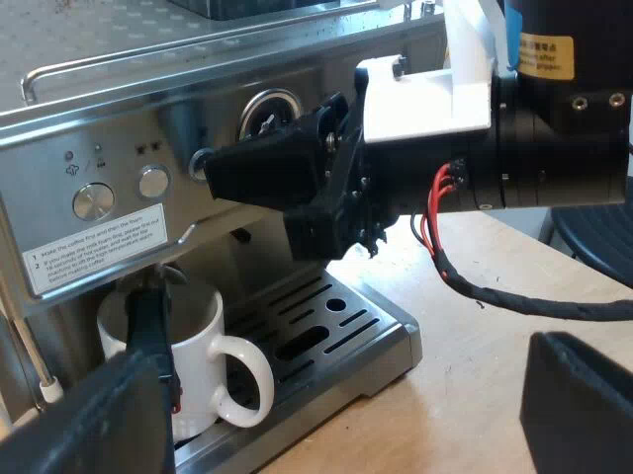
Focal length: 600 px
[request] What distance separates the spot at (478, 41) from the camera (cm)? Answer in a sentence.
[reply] The camera depth at the spot at (478, 41) is 22.4 centimeters.
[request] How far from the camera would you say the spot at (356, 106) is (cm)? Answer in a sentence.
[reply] Along the camera's viewing axis, the spot at (356, 106) is 25.6 centimeters out.
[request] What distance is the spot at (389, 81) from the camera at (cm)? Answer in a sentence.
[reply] The distance from the camera to the spot at (389, 81) is 24.7 centimeters.
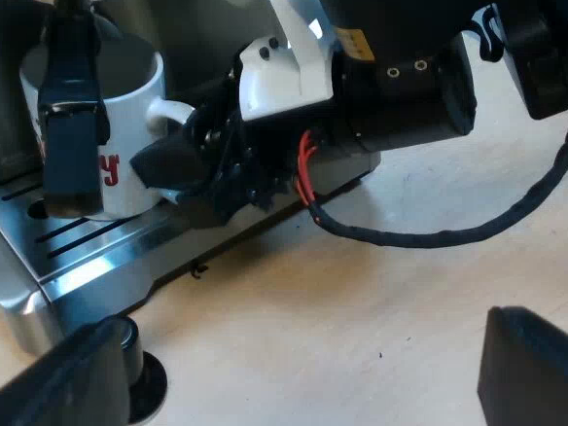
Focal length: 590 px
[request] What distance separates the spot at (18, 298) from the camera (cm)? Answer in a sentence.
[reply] The camera depth at the spot at (18, 298) is 34.2 centimeters.
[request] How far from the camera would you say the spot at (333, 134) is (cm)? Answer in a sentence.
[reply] Along the camera's viewing axis, the spot at (333, 134) is 28.9 centimeters out.
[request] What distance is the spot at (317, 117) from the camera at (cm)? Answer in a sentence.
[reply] The distance from the camera to the spot at (317, 117) is 28.3 centimeters.
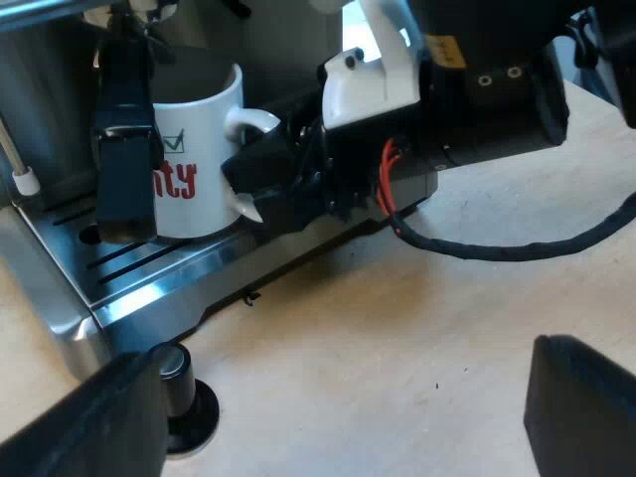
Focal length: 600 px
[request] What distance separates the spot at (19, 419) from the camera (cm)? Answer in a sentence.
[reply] The camera depth at the spot at (19, 419) is 36.0 centimeters.
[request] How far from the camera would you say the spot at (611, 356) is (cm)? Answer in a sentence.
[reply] Along the camera's viewing axis, the spot at (611, 356) is 43.2 centimeters out.
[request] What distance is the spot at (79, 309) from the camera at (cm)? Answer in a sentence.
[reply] The distance from the camera to the spot at (79, 309) is 35.2 centimeters.
